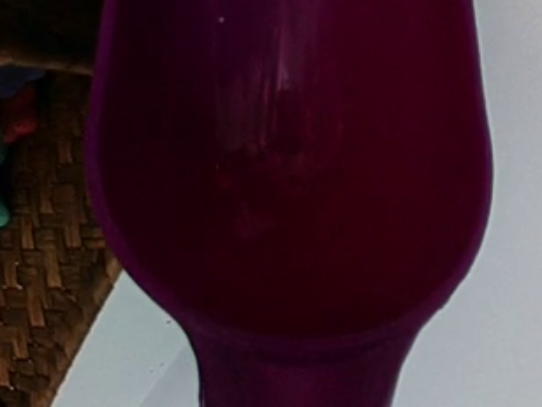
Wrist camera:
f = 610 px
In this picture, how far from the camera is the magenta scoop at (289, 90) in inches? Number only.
4.0

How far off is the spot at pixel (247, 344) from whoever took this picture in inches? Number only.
2.4

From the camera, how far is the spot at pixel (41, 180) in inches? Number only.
7.3

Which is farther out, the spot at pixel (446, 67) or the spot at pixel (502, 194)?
spot at pixel (502, 194)

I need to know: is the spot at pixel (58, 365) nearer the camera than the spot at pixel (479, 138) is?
no

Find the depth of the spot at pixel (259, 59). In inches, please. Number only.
4.0

